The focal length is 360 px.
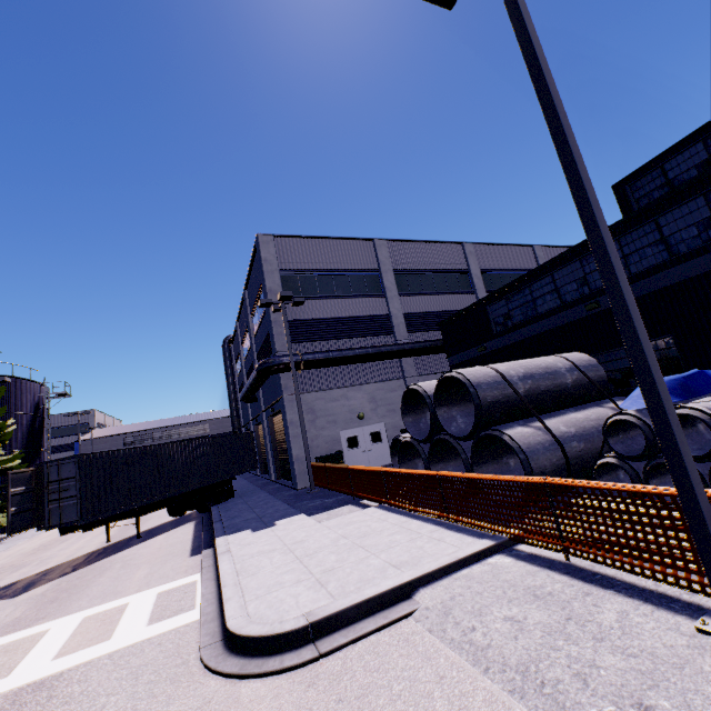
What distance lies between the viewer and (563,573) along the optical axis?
5.28 m

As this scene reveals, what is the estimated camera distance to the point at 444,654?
4.23 meters

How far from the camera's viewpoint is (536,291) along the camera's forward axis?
51.9 feet

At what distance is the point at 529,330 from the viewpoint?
16.2 m

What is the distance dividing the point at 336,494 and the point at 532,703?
1260 centimetres

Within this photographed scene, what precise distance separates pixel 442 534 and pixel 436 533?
190 mm

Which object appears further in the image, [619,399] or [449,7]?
[619,399]

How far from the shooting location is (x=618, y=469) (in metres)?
8.59

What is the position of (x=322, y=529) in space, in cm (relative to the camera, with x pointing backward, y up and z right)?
(-977, -478, -90)

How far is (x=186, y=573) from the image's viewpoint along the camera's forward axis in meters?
9.18

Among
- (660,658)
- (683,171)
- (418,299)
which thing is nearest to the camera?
(660,658)

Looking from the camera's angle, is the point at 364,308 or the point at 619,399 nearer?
the point at 619,399

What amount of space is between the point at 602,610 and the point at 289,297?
55.0 ft

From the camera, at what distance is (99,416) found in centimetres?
7031

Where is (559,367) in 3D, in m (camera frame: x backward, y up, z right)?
(-11.22, -0.37, 6.43)

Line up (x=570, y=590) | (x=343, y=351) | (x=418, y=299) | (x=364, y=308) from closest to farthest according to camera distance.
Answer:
(x=570, y=590) < (x=343, y=351) < (x=364, y=308) < (x=418, y=299)

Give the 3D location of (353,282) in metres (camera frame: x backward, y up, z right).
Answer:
(-23.83, 4.88, -0.11)

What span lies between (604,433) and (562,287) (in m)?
8.66

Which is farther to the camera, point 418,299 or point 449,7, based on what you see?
point 418,299

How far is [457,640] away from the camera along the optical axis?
439 cm

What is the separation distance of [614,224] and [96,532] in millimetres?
27798

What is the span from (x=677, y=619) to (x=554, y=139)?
583 centimetres

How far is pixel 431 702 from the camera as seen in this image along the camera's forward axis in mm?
3582
